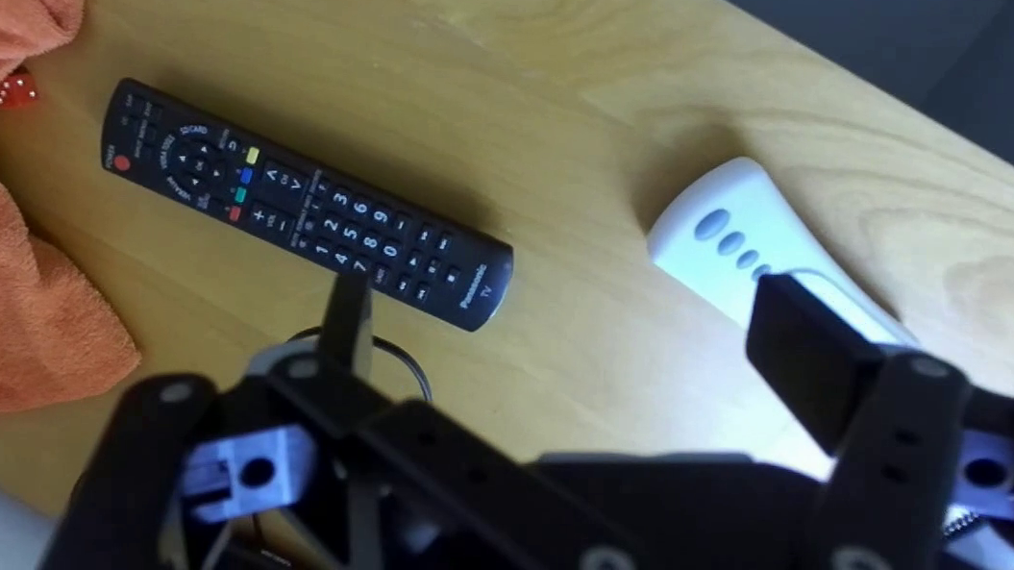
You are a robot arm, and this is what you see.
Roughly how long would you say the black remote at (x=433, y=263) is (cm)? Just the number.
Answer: 21.2
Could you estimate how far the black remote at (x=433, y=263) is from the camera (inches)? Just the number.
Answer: 13.3
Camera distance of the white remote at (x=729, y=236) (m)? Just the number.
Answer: 0.304
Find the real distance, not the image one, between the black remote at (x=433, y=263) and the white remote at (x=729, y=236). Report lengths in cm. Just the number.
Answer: 13.2
